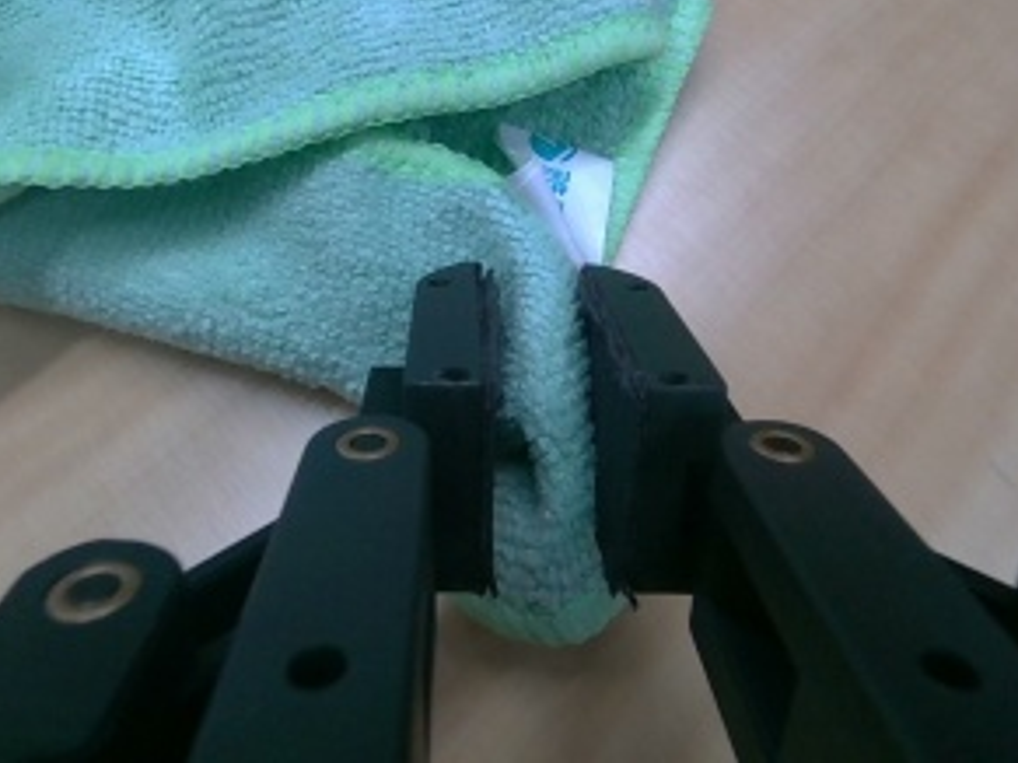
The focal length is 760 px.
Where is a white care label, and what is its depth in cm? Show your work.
Location: (561, 176)
Edges: (526, 130), (608, 230)
Size in the image = √((608 - 526)² + (230 - 130)²) = 129 px
Physical size ≈ 1.9 cm
Distance from the camera = focal length · physical size / size in the image = 760 · 1.9 / 129 = 11.2 cm
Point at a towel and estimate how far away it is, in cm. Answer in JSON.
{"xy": [141, 127], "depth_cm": 9.7}
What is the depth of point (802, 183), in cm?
13.2
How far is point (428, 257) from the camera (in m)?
0.101
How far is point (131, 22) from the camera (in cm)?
10.3
